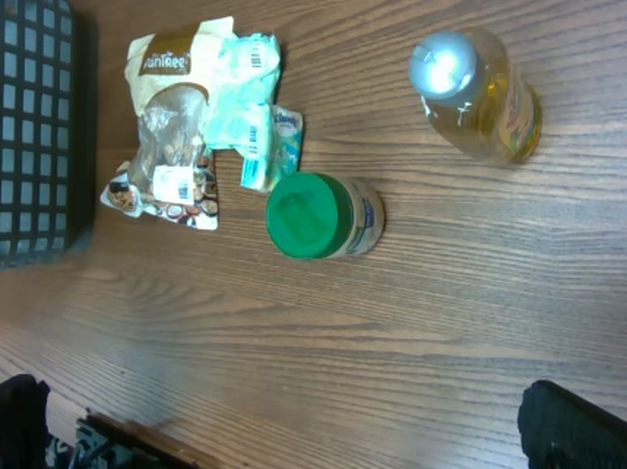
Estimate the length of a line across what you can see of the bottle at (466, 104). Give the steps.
Physical span ≈ 5.2 cm
Endpoints: (434, 126), (518, 71)
Apparent span = √((518 − 434)² + (126 − 71)²) = 100 px
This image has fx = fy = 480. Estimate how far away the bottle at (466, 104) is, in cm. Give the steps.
Depth = focal length × physical span / apparent span = 480 × 5.2 / 100 = 25.0 cm
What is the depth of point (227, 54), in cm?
48.0
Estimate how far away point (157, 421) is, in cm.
57.2
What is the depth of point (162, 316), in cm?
56.8
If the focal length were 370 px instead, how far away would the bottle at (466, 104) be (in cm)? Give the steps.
Depth = focal length × physical span / apparent span = 370 × 5.2 / 100 = 19.2 cm
